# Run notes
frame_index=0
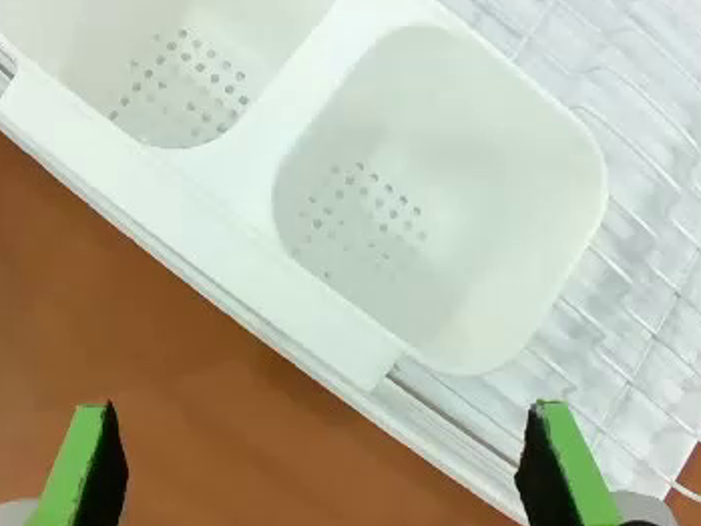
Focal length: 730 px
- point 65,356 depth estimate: 28 cm
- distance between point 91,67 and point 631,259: 26 cm
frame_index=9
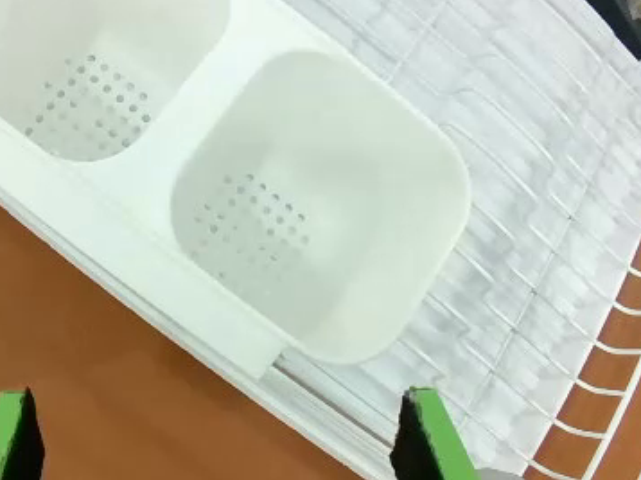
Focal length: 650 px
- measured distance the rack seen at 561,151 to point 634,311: 10 cm
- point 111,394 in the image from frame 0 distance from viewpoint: 28 cm
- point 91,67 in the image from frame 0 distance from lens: 28 cm
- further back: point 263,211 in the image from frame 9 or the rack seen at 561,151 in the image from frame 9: the rack seen at 561,151 in the image from frame 9
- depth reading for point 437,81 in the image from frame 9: 34 cm
